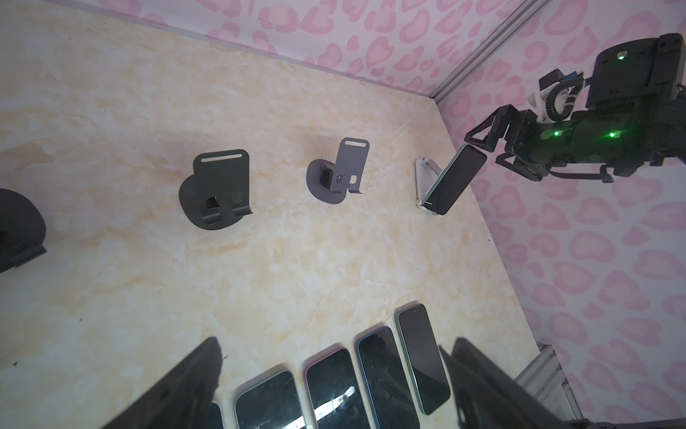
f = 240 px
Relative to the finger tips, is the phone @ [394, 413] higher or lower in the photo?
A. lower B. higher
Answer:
A.
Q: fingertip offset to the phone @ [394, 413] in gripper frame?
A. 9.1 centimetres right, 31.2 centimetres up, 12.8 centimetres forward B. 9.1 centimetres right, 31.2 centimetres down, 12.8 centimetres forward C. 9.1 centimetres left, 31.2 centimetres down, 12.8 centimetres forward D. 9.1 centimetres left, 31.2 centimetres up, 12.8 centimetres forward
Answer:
B.
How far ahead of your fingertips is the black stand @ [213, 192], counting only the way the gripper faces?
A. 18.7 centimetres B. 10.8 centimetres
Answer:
A.
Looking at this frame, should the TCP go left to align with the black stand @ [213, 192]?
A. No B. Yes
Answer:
B.
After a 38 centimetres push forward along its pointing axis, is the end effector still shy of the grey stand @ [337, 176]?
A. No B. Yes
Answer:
A.
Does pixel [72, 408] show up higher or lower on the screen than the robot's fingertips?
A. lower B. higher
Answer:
A.
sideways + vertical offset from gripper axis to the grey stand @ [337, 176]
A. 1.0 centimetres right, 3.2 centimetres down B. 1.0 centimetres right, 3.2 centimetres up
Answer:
A.
